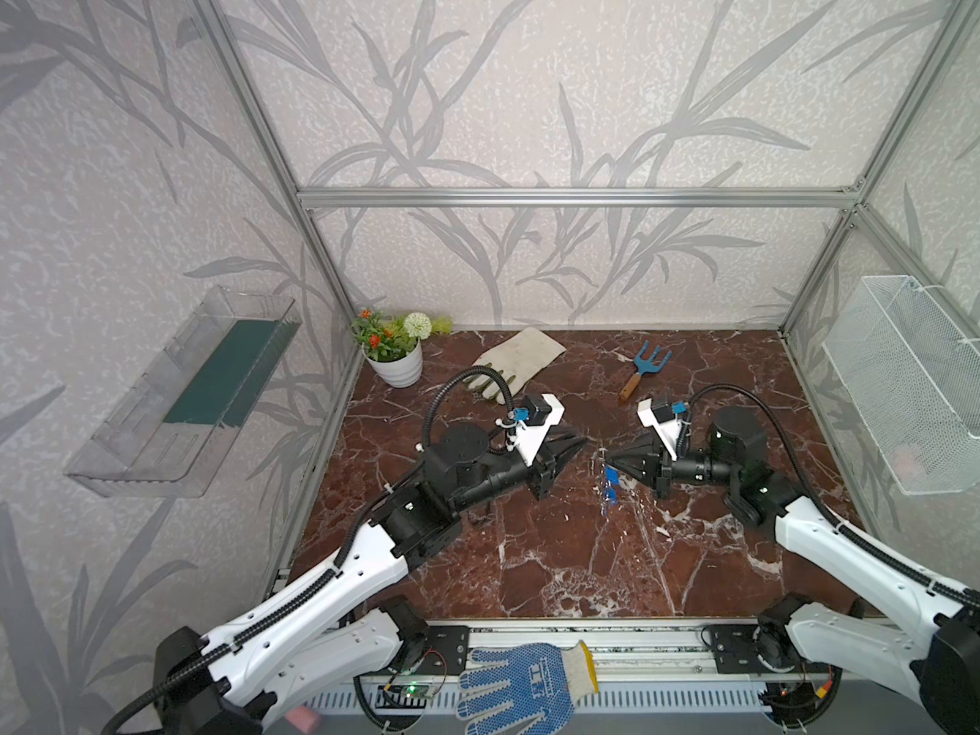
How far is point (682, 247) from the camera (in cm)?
109.8
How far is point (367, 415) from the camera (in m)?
1.066
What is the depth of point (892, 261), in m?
0.880
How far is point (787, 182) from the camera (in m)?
0.974
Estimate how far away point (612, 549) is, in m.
0.863
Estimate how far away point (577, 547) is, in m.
0.866
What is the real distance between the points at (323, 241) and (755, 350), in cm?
111.3
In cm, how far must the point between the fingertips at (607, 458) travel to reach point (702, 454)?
14.4
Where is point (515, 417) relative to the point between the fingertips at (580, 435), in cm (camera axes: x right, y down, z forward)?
-8.4, -3.9, -12.0
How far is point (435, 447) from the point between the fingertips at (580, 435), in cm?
23.0
